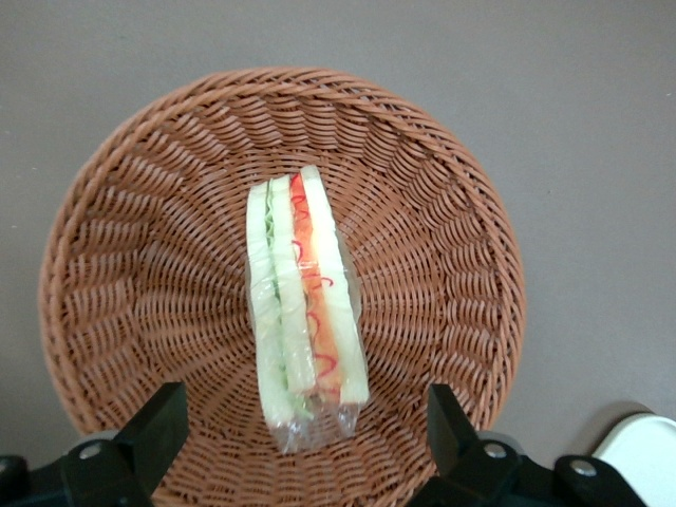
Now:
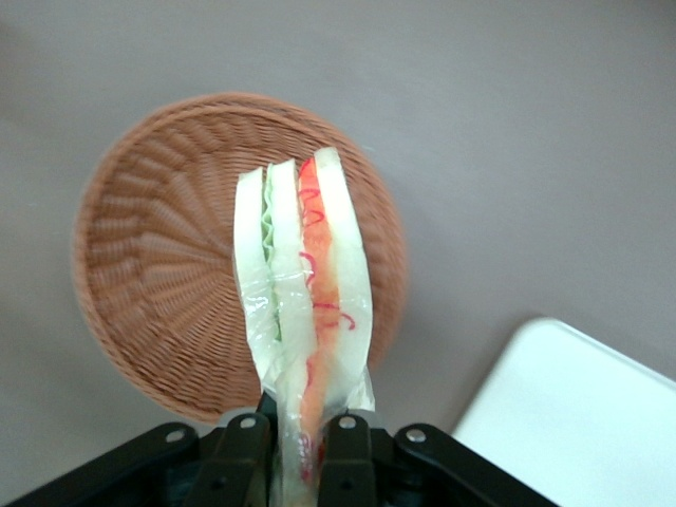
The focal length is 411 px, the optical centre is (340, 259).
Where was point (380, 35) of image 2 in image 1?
[504, 35]
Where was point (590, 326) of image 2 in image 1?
out of view
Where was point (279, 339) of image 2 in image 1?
moved
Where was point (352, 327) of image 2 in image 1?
moved
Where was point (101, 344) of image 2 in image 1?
[66, 403]
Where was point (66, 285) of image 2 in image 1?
[17, 302]
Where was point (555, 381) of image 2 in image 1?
[652, 493]
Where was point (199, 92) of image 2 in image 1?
[255, 66]
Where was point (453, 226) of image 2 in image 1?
[557, 287]
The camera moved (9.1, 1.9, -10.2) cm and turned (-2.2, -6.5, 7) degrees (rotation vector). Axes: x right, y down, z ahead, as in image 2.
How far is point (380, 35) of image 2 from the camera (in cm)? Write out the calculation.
Same point in image 1: (504, 35)
Lens distortion: small
With the camera's turn undone = (504, 35) rotated by (2.2, 6.5, -7) degrees = (533, -21)
Disparity in x = 533 - 380 = 153 px
Pixels from centre = 533 - 340 = 193 px
Depth = (focal length * move right - pixels from centre * move ahead) / disparity = (411 * 9.1 - 193 * (-10.2)) / 153 = (3740.1 - (-1968.6)) / 153 = 5708.7 / 153 = 37.3 cm
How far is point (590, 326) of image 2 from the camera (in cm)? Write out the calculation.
Same point in image 1: out of view, so can't triangulate
Estimated depth ~ 39.4 cm
